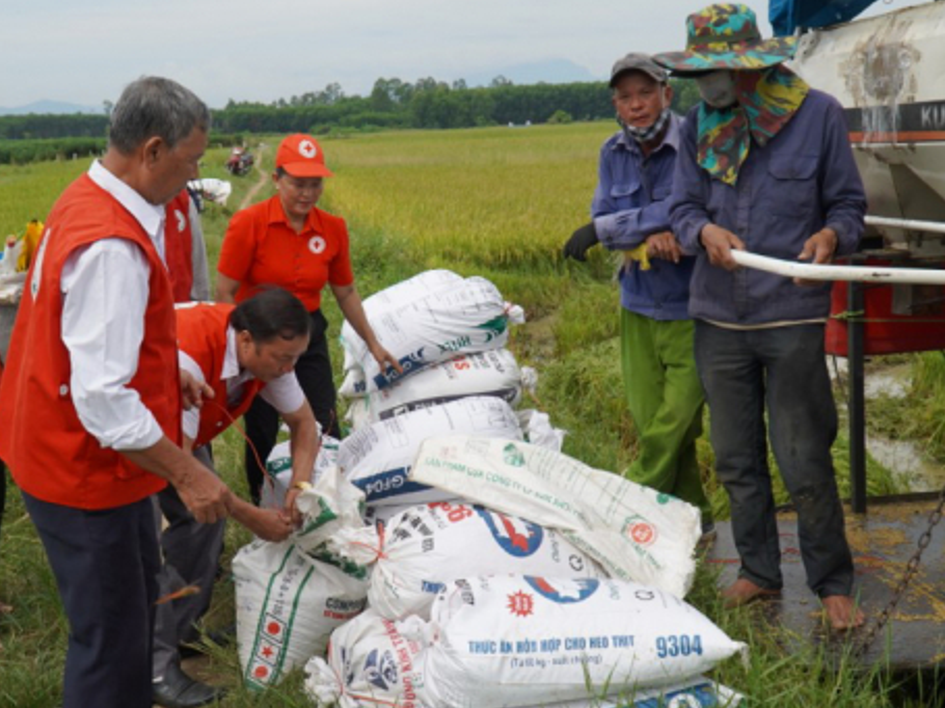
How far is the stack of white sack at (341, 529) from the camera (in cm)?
326.8
